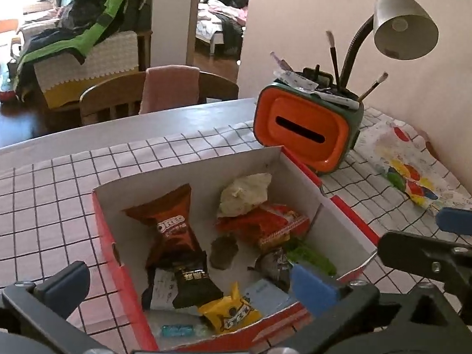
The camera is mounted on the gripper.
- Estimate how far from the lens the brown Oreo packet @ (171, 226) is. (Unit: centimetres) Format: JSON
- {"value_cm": 37.7}
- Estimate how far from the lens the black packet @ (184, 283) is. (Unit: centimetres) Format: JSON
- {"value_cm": 33.3}
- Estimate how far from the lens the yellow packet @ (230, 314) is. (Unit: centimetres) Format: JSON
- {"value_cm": 31.9}
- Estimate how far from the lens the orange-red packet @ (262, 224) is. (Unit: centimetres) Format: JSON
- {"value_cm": 39.8}
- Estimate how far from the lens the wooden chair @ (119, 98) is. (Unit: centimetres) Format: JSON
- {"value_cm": 84.0}
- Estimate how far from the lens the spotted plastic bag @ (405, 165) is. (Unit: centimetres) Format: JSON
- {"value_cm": 61.2}
